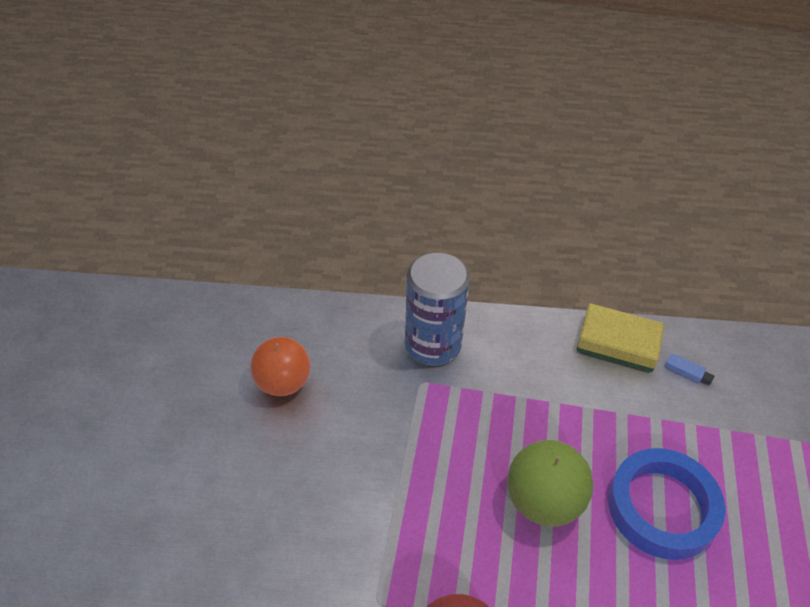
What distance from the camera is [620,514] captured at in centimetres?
74.4

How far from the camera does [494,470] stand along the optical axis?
2.614 ft

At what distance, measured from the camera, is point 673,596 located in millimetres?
716

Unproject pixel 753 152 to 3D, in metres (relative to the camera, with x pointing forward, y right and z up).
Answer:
(2.484, 1.112, 0.483)

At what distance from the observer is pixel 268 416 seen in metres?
0.835

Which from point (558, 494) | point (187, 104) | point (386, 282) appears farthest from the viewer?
point (187, 104)

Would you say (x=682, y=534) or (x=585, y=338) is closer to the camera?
(x=682, y=534)

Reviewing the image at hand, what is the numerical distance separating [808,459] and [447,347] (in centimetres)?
39.4

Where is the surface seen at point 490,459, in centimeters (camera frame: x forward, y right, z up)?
(80.6, 8.9, -16.1)

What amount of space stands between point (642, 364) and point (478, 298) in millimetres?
1184

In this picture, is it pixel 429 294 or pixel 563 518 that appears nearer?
pixel 563 518

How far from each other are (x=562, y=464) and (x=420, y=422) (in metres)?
0.173

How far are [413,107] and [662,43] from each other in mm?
1025

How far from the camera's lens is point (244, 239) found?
2181 mm

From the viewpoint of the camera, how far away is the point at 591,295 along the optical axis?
81.53 inches

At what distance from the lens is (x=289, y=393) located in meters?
0.832

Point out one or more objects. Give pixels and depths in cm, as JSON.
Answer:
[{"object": "sponge", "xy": [621, 337], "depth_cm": 88.3}, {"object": "plug", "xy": [688, 369], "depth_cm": 87.5}]

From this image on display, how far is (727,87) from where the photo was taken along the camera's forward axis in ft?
8.920
